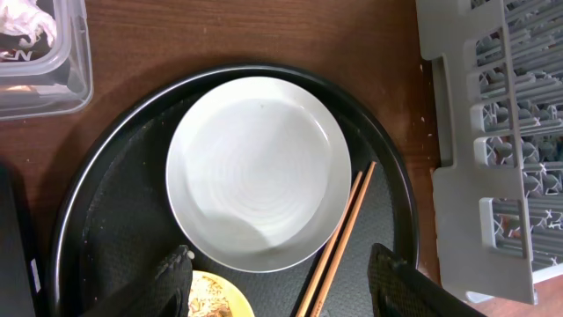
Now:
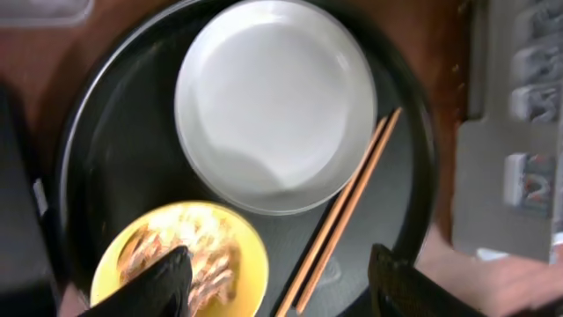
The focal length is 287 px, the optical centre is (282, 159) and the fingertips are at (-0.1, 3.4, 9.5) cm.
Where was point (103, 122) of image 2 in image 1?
[98, 197]
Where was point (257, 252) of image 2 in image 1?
[246, 312]
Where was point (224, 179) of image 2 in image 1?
[212, 242]
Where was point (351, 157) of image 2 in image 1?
[333, 210]
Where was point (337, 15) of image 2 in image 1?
[308, 87]
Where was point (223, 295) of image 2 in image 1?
out of view
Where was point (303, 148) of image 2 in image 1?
[287, 206]
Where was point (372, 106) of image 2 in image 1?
[348, 163]
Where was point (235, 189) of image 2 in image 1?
[222, 251]
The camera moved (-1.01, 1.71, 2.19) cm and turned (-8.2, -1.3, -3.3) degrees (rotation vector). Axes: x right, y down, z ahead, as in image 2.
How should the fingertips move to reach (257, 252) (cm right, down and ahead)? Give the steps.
Same point in image 1: (246, 312)
Lens distortion: small
Corrected for the turn = (246, 312) rotated by (8.2, 1.3, 3.3) degrees = (248, 260)
Disparity in x = 248 − 257 = -9 px, too small to triangulate
Depth ≈ 23.0 cm
Right of the camera = (x − centre x) × depth ÷ focal length = (257 − 282) × 23.0 ÷ 287 = -2.0 cm
Down from the camera = (y − centre y) × depth ÷ focal length = (252 − 159) × 23.0 ÷ 287 = 7.5 cm
Offset = (right, down, depth) − fingertips = (-2.0, 7.5, 23.0) − (-0.1, 3.4, 9.5) = (-1.9, 4.1, 13.5) cm
Would the fingertips close on that exact spot? no
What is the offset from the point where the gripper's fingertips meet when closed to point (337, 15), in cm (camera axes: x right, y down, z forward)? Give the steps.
Same point in image 1: (308, 87)
Lens distortion: small
Corrected for the turn = (308, 87) rotated by (8.2, 1.3, 3.3) degrees = (322, 43)
Disparity in y = 43 − 15 = 28 px
Pixels from centre = 43 − 159 = -116 px
Depth = (focal length × move down − pixels from centre × move ahead) ÷ disparity = (287 × 1.71 − (-116) × 2.19) ÷ 28 = (490.77 − (-254.04)) ÷ 28 = 744.81 ÷ 28 = 26.6 cm
Right of the camera = (x − centre x) × depth ÷ focal length = (337 − 282) × 26.6 ÷ 287 = 5.1 cm
Down from the camera = (y − centre y) × depth ÷ focal length = (15 − 159) × 26.6 ÷ 287 = -13.3 cm
Offset = (right, down, depth) − fingertips = (5.1, -13.3, 26.6) − (-0.1, 3.4, 9.5) = (5.2, -16.7, 17.1) cm
Would the fingertips close on that exact spot? no
